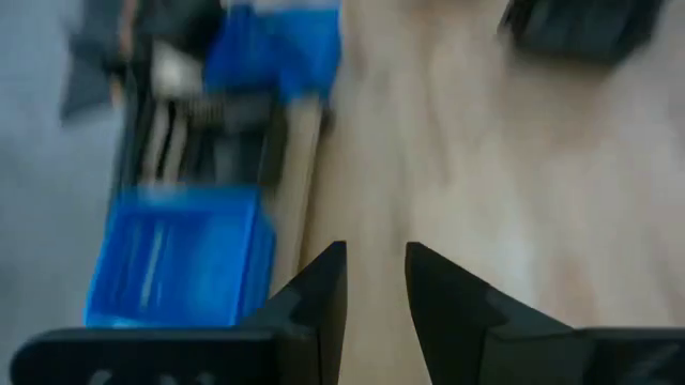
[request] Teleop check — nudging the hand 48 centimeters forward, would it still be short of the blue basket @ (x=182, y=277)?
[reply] no
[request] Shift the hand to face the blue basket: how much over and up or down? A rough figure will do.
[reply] 18 centimeters to the left and 14 centimeters down
